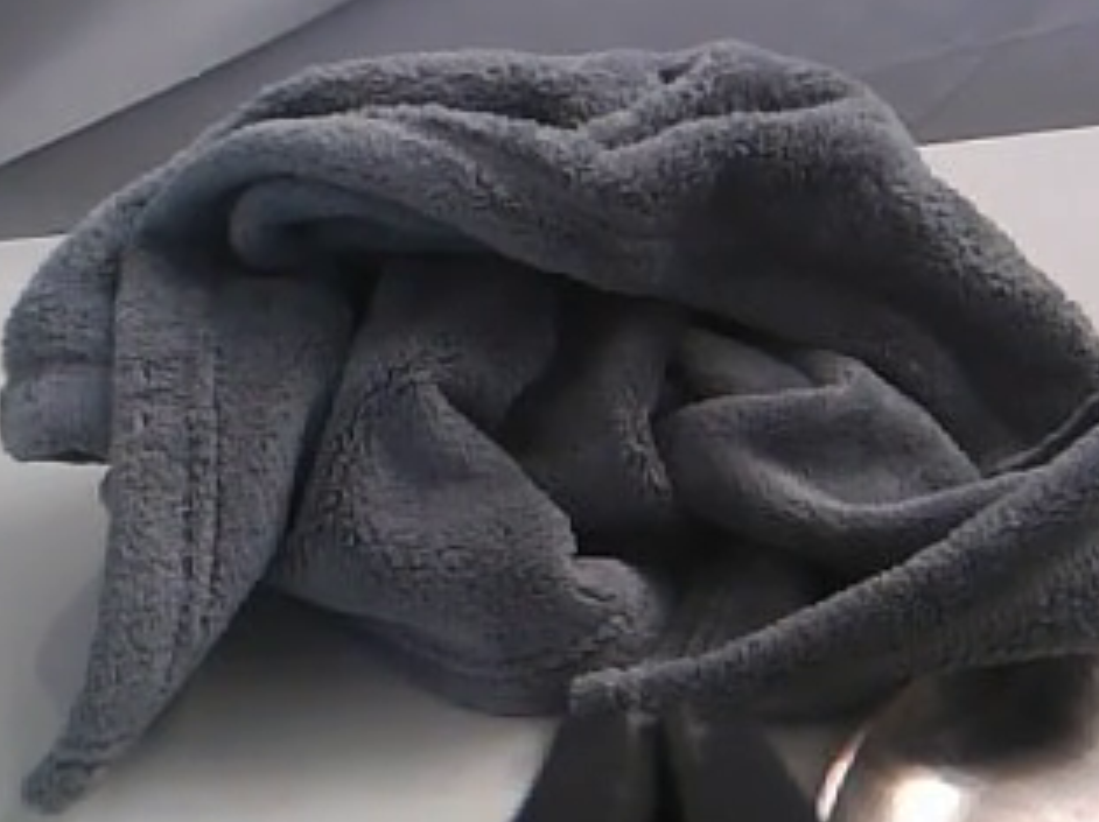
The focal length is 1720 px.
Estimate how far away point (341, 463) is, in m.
0.42
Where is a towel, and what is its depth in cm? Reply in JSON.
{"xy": [614, 376], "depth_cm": 44.1}
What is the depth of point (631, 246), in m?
0.42
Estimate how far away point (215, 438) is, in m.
0.41
